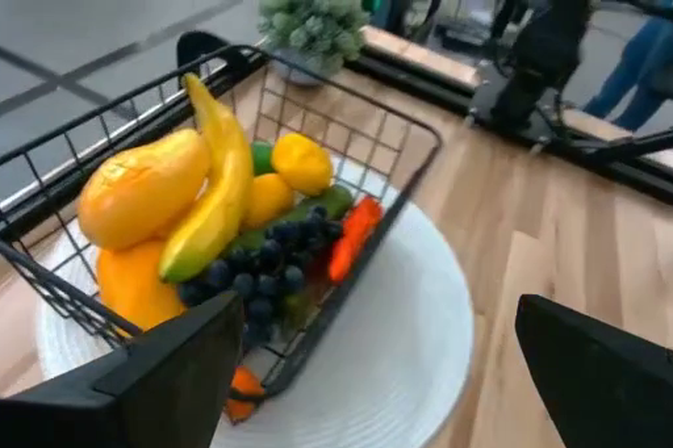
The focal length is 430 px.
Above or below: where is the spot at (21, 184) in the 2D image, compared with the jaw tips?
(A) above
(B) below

(A)

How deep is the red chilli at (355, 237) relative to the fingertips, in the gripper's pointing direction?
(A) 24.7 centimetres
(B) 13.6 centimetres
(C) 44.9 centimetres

(A)

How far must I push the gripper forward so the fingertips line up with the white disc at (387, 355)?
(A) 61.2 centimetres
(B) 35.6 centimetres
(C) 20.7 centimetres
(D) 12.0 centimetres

(C)

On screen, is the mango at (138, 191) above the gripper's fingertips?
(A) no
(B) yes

(B)

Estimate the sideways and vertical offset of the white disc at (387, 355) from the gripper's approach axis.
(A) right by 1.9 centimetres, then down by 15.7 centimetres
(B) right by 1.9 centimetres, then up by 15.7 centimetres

(A)

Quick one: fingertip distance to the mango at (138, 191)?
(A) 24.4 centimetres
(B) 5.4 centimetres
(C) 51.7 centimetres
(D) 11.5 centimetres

(A)

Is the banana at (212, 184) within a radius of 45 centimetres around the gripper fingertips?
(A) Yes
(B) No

(A)

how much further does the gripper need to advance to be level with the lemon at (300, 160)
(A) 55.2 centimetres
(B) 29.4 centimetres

(B)

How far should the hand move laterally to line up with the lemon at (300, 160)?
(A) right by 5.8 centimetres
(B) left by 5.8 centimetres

(B)

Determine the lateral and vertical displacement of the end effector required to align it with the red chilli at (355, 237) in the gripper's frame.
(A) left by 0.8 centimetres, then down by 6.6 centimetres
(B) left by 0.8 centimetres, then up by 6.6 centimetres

(A)

